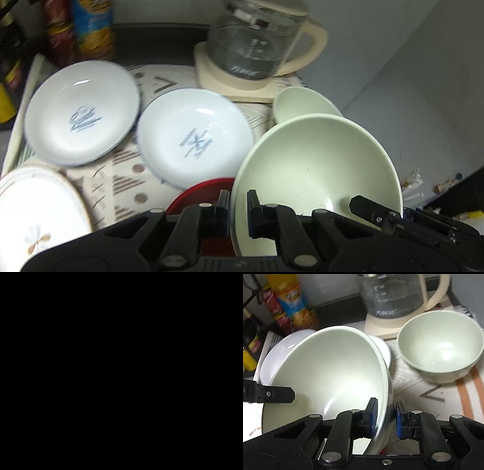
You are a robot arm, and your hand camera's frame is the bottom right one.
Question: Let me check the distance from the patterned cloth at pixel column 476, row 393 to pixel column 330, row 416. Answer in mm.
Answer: Looks like 241 millimeters.

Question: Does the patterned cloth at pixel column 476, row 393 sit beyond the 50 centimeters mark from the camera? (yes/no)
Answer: No.

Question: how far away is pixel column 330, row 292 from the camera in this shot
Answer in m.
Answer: It's roughly 0.556 meters from the lens.

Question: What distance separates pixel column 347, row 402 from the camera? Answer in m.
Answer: Somewhere near 0.198 meters.

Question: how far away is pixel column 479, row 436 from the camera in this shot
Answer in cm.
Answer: That's 6.9 centimeters.

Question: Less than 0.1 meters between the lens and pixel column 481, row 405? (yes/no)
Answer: No.

